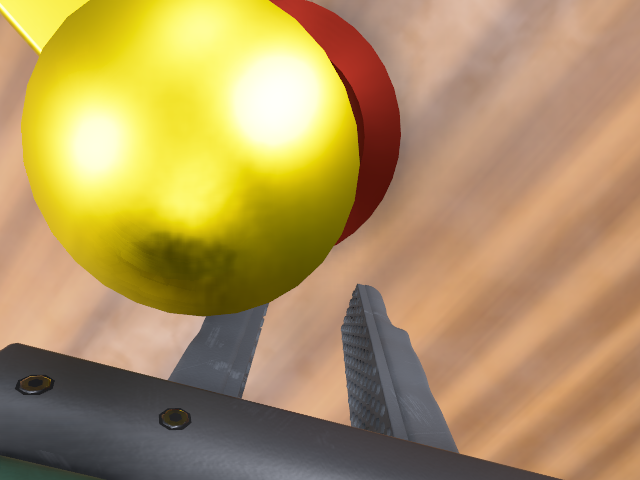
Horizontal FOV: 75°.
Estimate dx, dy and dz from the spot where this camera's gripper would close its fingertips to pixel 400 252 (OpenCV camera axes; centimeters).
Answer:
(4.7, -1.8, 4.3)

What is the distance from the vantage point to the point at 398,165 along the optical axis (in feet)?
0.703

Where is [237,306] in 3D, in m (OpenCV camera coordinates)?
(-0.015, 0.012, 0.076)

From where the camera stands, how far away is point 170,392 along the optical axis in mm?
68

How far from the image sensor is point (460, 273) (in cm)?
23.0

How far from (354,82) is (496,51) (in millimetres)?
75

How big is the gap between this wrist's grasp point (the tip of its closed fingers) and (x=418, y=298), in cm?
7.7

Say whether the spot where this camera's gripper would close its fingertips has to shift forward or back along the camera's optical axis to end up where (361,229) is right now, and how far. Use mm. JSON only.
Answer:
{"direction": "forward", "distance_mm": 39}

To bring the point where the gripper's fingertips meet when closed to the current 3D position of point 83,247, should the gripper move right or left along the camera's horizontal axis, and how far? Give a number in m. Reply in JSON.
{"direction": "left", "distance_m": 0.036}

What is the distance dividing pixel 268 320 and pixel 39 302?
0.415 feet

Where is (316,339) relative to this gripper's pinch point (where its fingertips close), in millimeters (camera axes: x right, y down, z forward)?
(2, 32, 56)

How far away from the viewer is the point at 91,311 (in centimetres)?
23.4

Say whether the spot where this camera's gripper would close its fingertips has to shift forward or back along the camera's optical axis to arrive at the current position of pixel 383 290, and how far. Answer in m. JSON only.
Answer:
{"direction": "forward", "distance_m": 0.048}

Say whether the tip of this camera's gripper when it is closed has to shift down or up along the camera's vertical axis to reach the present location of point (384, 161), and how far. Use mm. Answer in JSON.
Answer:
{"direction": "up", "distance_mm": 61}

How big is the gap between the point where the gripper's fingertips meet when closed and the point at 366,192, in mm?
55

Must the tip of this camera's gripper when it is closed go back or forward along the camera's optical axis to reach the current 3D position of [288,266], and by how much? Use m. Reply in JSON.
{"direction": "back", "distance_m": 0.111}

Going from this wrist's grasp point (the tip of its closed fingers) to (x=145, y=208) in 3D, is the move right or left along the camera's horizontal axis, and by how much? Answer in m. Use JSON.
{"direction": "left", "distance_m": 0.023}

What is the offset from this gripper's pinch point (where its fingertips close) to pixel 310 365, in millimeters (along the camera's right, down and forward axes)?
(-1, 48, 60)

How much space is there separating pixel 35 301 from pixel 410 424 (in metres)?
0.224

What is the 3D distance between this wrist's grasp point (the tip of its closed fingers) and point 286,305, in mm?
54
